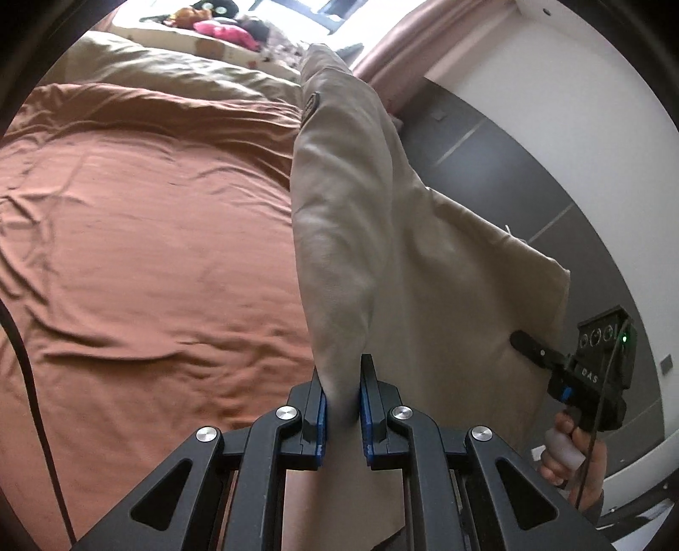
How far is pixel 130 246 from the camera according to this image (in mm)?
282

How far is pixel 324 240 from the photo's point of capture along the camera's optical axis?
108 mm

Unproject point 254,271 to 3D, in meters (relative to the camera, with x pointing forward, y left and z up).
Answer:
(0.409, 0.141, 0.037)

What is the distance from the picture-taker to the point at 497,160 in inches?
42.96

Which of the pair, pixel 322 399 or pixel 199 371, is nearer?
pixel 322 399

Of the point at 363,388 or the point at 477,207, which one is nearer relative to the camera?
the point at 363,388

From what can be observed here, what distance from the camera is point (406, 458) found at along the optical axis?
0.06m

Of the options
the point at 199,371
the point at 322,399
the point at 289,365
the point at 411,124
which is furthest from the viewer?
the point at 411,124

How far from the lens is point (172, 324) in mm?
273

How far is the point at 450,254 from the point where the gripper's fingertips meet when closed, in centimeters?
11.9

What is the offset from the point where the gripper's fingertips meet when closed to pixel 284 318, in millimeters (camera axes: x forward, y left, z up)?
(261, 87, -3)

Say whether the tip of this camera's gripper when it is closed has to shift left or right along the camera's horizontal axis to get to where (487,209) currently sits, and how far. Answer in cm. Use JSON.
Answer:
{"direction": "right", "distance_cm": 76.4}

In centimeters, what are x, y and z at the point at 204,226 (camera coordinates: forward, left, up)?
(39.4, 23.4, 11.6)

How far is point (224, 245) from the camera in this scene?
0.40 meters

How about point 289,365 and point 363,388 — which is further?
point 289,365

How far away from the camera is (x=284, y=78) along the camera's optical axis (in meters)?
1.07

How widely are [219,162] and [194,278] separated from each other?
34.8cm

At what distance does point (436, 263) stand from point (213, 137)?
64.0 cm

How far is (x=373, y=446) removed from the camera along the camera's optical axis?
66 mm

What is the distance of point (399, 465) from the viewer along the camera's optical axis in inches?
2.50

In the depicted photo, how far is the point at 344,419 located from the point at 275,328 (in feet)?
0.96

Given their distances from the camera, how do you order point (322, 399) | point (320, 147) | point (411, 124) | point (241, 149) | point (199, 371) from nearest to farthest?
point (322, 399) < point (320, 147) < point (199, 371) < point (241, 149) < point (411, 124)

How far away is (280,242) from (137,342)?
323 mm

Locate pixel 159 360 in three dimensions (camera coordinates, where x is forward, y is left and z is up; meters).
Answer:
(0.237, 0.206, -0.076)

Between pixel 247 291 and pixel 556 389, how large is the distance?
39.5cm

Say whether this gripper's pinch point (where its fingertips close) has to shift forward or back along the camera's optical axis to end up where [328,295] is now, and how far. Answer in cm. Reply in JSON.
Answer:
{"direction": "back", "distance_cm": 2.8}

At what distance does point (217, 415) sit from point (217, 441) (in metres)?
0.24
